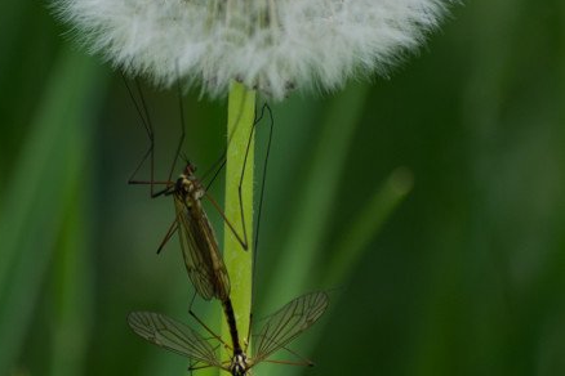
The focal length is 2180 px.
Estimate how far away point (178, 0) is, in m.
0.212
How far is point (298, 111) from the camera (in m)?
0.315
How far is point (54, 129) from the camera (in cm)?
30.4
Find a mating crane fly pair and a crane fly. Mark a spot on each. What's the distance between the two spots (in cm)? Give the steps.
Mating crane fly pair: at (214, 282), depth ≈ 21.0 cm
Crane fly: at (194, 211), depth ≈ 21.9 cm
Offset across the image ≈ 0.7 cm
Depth offset = 21.9 − 21.0 = 0.9 cm
Distance = √(offset across the image² + depth offset²) = √(0.7² + 0.9²) = 1.1 cm
